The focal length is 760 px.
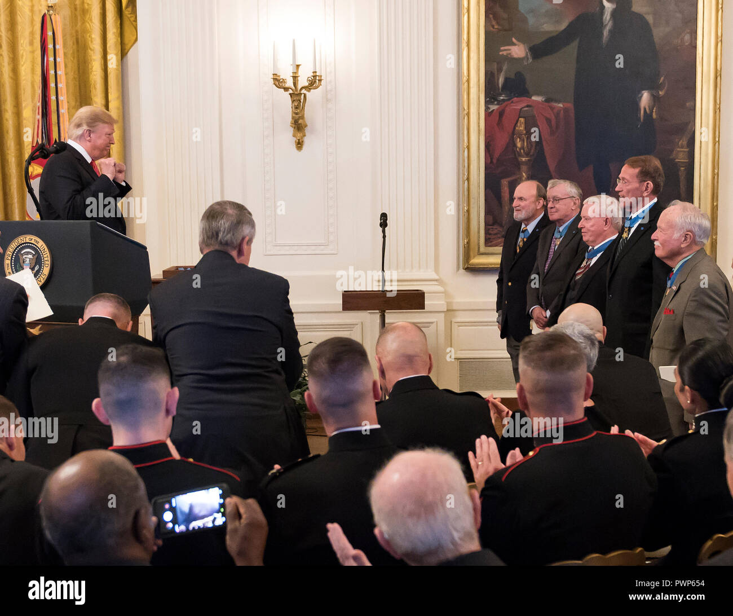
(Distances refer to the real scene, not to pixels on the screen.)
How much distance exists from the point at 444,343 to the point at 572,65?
2586 mm

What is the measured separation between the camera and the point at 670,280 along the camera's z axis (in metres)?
3.97

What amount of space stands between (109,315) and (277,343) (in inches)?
25.6

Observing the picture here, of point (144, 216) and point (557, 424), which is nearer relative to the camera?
point (557, 424)

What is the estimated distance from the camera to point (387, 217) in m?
6.41

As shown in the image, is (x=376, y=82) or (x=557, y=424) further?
(x=376, y=82)

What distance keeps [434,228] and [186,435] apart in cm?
428

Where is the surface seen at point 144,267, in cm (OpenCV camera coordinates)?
(-103, -19, 353)

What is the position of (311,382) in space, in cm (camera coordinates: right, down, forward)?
(-16, 22, 222)

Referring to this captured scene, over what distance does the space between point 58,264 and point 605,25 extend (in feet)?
17.1

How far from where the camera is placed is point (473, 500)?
73.9 inches

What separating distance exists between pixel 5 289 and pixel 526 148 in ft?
15.7

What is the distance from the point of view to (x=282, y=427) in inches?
105

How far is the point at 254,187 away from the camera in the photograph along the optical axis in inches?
254

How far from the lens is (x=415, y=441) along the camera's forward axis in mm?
2596

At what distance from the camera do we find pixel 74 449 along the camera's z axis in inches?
104

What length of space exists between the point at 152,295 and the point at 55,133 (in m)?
3.41

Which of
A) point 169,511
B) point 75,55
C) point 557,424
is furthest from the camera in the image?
point 75,55

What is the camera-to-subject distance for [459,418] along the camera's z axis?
8.66 ft

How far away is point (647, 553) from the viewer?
9.21 ft

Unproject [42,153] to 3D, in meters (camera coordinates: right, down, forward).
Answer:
(-1.45, -0.69, 3.39)

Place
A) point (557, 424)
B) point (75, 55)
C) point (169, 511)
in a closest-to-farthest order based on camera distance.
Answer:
point (169, 511)
point (557, 424)
point (75, 55)

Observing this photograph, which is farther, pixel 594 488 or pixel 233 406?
pixel 233 406
